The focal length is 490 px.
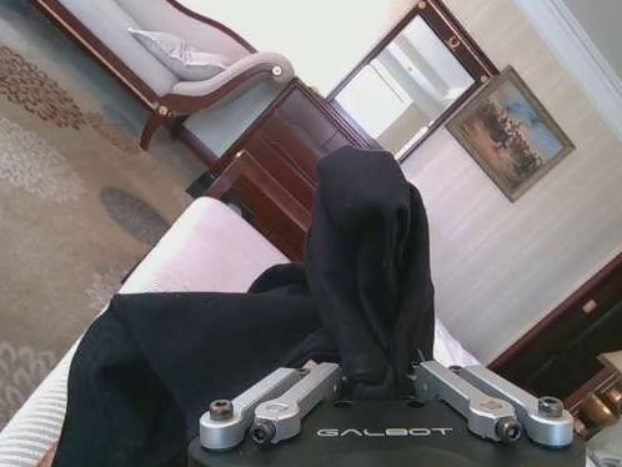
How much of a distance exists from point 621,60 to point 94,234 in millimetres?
3328

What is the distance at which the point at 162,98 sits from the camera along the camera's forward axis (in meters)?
2.618

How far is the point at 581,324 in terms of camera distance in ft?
12.273

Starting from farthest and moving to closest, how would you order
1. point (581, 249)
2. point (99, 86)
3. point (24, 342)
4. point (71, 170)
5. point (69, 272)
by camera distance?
point (581, 249)
point (99, 86)
point (71, 170)
point (69, 272)
point (24, 342)

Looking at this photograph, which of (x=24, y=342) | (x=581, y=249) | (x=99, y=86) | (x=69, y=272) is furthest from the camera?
(x=581, y=249)

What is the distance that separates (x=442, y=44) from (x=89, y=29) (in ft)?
6.946

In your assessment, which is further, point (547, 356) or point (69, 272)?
point (547, 356)

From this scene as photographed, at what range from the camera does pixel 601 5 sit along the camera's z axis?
2.853 m

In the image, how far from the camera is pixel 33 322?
119.3cm

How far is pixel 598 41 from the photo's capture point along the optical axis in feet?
10.394

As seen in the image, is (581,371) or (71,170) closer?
(71,170)

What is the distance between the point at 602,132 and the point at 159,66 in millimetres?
3049

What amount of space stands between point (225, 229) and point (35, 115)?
1.197m

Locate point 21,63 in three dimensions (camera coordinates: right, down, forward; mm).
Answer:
(-1293, -764, 2298)

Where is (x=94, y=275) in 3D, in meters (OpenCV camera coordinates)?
(-0.652, 0.127, 1.522)

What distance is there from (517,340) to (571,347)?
41.0 centimetres

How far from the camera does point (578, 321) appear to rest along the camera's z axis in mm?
3743

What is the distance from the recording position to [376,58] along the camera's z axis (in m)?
3.267

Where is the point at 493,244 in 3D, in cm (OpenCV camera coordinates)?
(141.0, 8.2, 371.8)

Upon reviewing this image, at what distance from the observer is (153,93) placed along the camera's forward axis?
2.611m

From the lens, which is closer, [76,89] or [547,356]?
[76,89]

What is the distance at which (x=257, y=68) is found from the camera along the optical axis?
259.4 centimetres

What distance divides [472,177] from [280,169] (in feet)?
4.853
